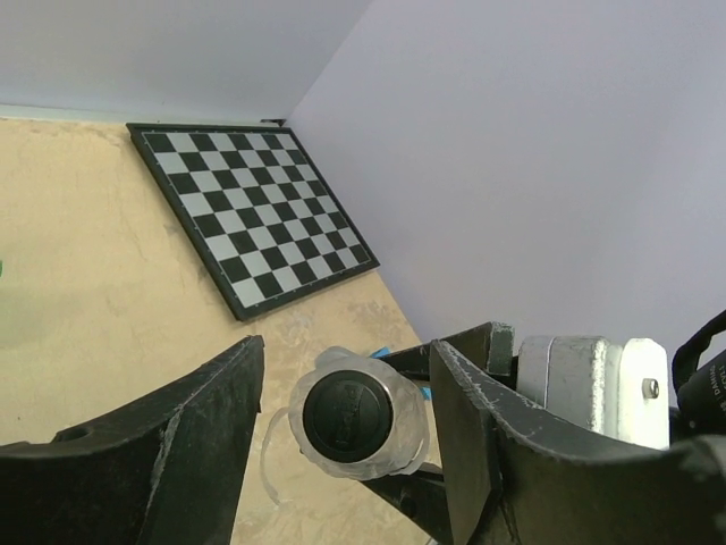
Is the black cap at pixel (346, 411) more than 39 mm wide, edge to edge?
no

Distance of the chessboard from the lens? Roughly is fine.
659 mm

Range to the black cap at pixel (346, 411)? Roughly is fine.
142 mm

